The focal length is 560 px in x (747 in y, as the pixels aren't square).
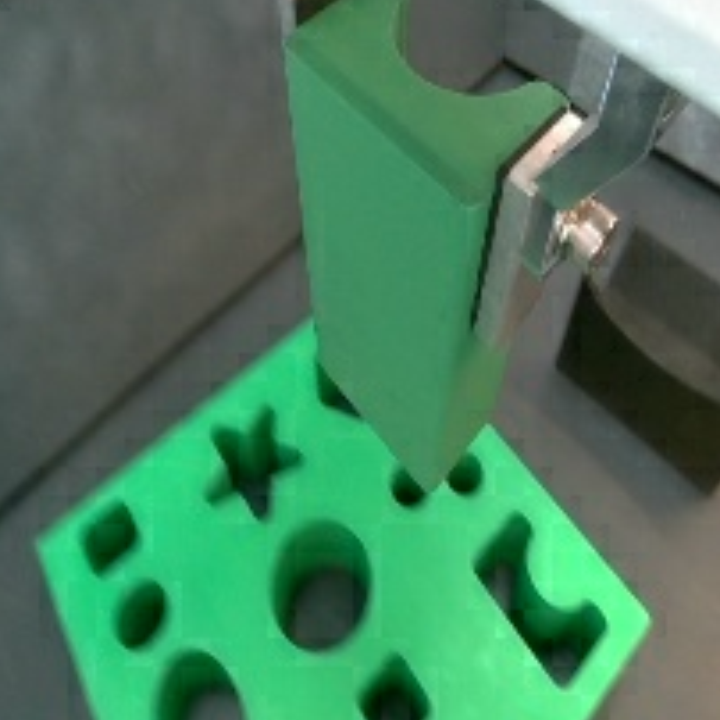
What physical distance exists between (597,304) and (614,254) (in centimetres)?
12.9

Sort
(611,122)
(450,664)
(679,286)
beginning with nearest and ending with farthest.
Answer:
(611,122)
(450,664)
(679,286)

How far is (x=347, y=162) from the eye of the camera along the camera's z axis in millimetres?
134

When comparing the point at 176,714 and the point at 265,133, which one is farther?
the point at 265,133

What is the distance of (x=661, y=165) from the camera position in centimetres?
51.6

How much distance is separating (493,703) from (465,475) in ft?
0.33

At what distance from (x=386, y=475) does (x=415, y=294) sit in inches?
7.55

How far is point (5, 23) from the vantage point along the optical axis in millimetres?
358

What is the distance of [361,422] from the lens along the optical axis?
1.106 feet

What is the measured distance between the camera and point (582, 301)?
0.36 meters

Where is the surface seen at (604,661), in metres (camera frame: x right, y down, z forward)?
(0.119, 0.110, 0.272)

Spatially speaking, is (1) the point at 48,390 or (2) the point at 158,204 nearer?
(1) the point at 48,390

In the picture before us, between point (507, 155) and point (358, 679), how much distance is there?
21.7 centimetres

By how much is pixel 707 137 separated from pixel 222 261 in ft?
1.43

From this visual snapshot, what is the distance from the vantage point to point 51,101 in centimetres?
37.3

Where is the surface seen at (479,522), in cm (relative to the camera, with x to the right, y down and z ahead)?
(6.5, 6.6, 30.6)

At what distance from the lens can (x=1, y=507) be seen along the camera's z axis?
369mm

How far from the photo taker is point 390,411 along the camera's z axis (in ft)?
0.61

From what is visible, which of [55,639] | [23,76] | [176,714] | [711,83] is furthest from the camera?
[23,76]

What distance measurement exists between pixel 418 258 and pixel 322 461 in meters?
0.21

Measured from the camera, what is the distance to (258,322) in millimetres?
438

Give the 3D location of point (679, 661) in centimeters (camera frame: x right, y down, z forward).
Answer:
(18.2, 12.9, 31.8)

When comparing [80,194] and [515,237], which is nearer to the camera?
[515,237]
